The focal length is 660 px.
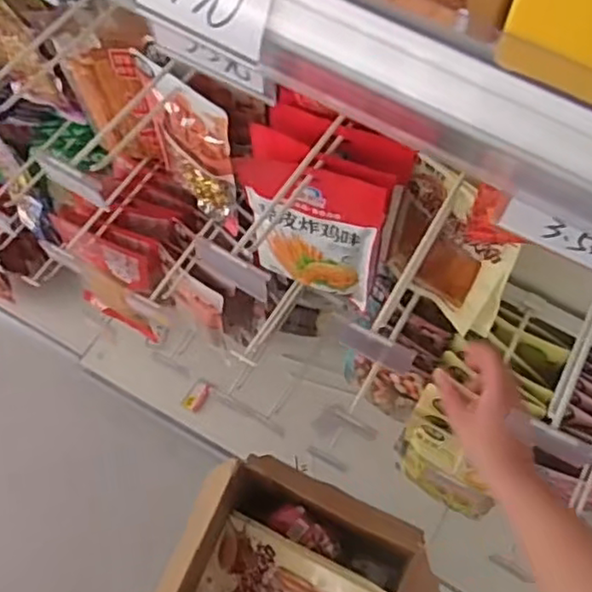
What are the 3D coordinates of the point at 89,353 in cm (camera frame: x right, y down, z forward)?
(-50.5, 14.1, 165.0)

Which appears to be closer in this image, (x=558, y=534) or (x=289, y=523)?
(x=558, y=534)

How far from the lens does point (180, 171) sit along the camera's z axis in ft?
3.102

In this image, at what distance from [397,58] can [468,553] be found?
1.340 metres

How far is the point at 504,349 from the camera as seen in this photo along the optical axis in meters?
0.961

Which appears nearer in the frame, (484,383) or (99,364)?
(484,383)

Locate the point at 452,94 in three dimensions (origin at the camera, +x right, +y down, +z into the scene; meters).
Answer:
(0.067, -0.086, 0.276)

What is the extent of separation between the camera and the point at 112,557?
1.776m

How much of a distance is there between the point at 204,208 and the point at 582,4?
80.6cm

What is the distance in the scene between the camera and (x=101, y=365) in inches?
64.44

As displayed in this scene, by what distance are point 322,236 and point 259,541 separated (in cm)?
43.3

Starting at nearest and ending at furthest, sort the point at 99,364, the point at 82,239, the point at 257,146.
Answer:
1. the point at 257,146
2. the point at 82,239
3. the point at 99,364

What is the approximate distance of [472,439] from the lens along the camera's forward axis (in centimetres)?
67.1

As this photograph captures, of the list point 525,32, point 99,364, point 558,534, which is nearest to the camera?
point 525,32

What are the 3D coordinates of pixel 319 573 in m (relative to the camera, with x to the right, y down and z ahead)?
(0.032, 0.368, 0.863)

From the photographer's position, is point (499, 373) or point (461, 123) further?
point (499, 373)

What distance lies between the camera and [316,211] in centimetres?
76.2

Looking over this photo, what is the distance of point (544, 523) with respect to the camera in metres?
0.593

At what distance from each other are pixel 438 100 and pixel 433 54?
0.064 feet

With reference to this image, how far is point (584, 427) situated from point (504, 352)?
15.4 centimetres

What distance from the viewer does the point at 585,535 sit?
1.879 ft

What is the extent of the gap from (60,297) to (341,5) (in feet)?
4.802

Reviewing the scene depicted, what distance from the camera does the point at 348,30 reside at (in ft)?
0.940
